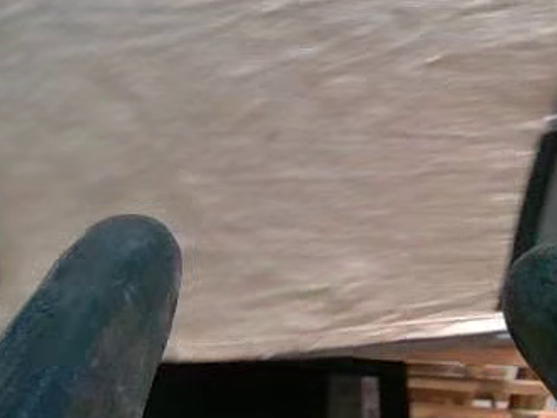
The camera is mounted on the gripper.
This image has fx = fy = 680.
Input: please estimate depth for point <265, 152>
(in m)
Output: 0.382 m
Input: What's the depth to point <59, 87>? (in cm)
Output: 38.0 cm
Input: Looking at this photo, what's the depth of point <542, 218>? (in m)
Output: 0.388 m
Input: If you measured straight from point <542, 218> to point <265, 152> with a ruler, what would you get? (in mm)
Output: 166 mm
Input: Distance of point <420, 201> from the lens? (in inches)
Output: 15.2 in
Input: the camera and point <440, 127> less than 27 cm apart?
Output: No
